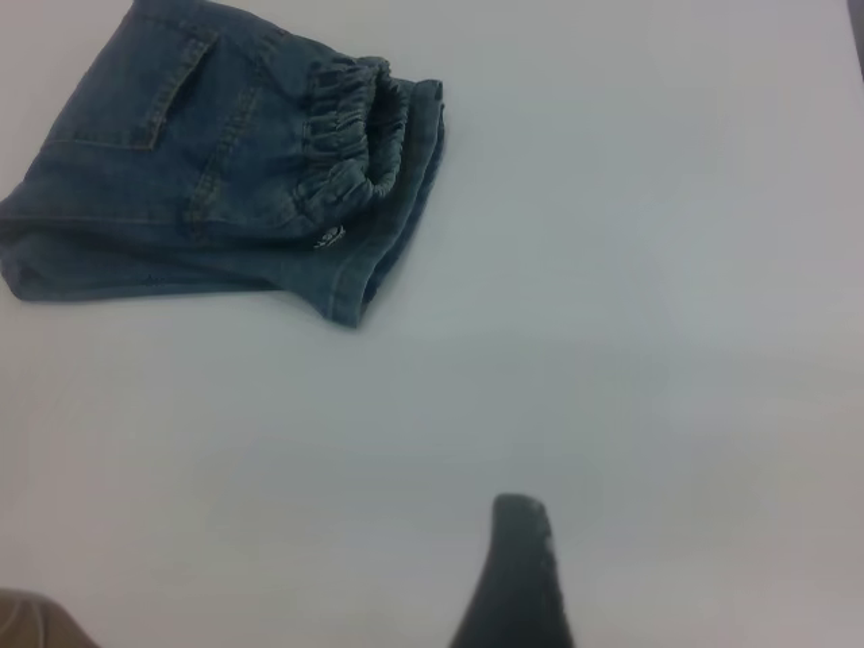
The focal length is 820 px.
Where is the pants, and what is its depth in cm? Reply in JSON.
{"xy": [218, 177], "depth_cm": 52.3}
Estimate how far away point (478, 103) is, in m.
0.566
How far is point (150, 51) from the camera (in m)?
0.560
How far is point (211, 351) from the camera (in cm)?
48.2
